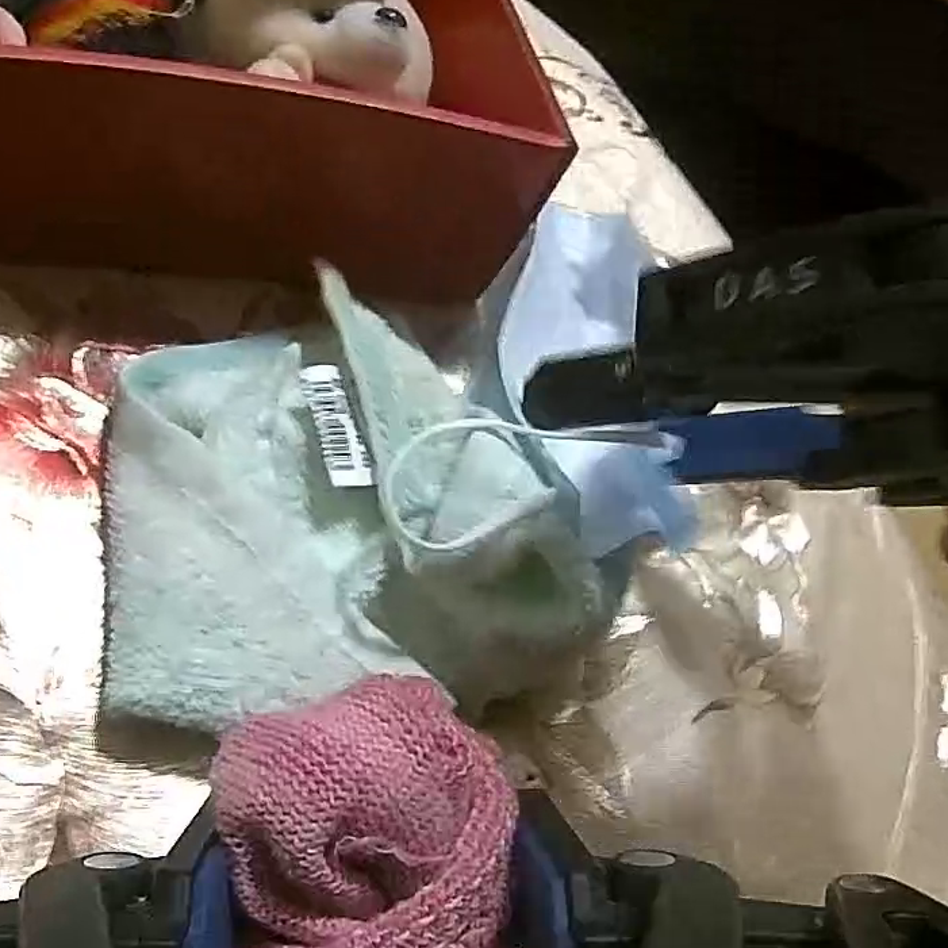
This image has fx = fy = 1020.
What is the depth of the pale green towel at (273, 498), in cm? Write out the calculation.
Real size ≈ 10.0 cm
Endpoints: (104, 513), (545, 475)
Size in the image = √((545 - 104)² + (513 - 475)²) = 443 px
Depth = focal length × real size / size in the image = 1020 × 10.0 / 443 = 23.0 cm
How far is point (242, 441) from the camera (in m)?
0.241
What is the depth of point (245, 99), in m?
0.225
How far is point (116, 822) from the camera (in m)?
0.204
